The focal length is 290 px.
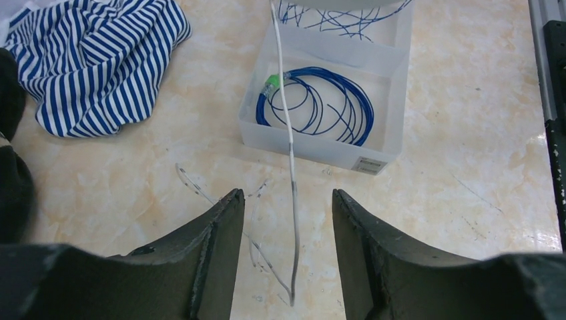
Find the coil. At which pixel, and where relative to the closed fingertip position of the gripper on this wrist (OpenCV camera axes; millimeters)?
[314,107], offset (33, -86, 215)

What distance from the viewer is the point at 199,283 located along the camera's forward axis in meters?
0.07

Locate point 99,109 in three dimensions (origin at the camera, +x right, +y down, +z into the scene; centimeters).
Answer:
(-21.6, -5.8, 32.7)

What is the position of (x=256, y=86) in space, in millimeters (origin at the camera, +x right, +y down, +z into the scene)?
(-38, -91, 355)

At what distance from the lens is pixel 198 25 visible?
42.0 cm

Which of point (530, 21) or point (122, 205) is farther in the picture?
point (530, 21)

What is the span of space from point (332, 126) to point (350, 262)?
270 mm

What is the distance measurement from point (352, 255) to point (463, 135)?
340 millimetres

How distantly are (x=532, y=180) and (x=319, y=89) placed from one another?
281 mm

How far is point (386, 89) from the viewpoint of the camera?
38.3 centimetres

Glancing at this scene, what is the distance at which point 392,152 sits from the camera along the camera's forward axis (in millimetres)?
315

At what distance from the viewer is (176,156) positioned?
1.113 ft

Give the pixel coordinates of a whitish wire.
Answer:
(292, 173)

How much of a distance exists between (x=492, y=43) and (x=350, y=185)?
324 mm

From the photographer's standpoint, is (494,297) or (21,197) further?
(21,197)

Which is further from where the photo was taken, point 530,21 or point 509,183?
point 530,21

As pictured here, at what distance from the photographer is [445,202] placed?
32.8cm

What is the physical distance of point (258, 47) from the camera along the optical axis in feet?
1.34

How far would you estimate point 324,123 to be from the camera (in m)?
0.36
